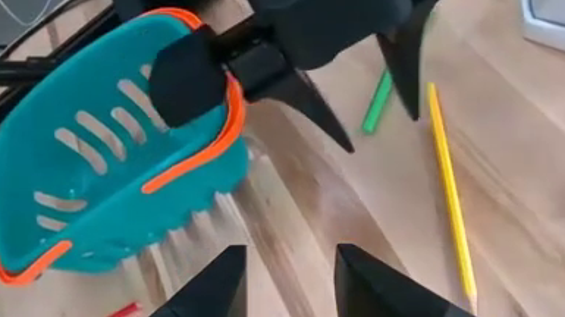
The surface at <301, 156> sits 39.3 cm from the camera.
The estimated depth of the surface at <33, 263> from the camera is 32.4 cm.
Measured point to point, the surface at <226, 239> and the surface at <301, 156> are 9.2 cm apart.
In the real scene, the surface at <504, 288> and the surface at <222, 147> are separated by 19.8 cm, point to point.
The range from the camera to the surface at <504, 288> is 29.9 cm.
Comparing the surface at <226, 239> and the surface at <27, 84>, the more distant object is the surface at <27, 84>.
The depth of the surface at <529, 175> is 32.3 cm.
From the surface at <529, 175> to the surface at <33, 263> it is 34.5 cm.
